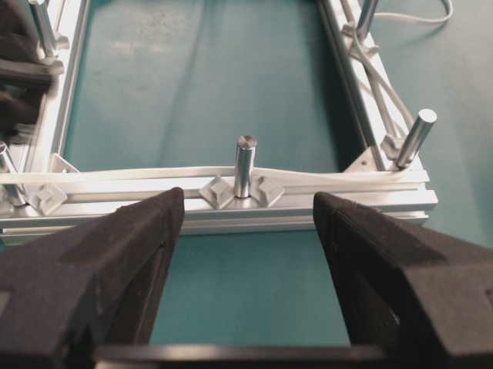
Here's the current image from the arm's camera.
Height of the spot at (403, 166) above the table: 3.1 centimeters
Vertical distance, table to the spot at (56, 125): 2.6 centimeters
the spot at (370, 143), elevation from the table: 2.2 centimeters
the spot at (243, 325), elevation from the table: 0.0 centimeters
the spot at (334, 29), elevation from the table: 1.8 centimeters
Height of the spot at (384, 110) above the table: 2.9 centimeters
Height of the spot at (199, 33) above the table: 0.0 centimeters
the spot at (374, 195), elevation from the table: 2.5 centimeters
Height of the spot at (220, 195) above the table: 3.4 centimeters
